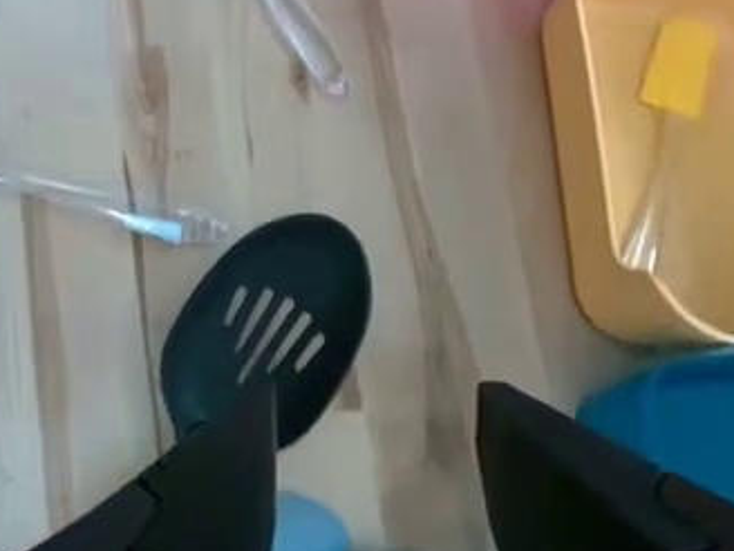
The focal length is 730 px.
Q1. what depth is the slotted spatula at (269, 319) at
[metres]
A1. Somewhere near 0.301 metres.

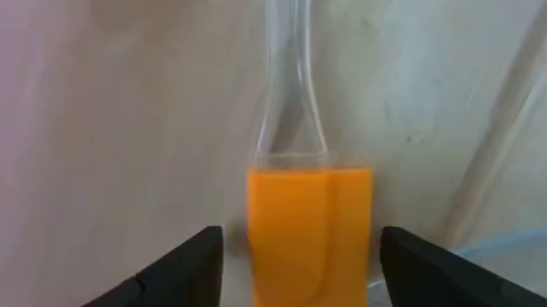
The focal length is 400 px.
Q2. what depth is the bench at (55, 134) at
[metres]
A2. Somewhere near 0.107 metres.

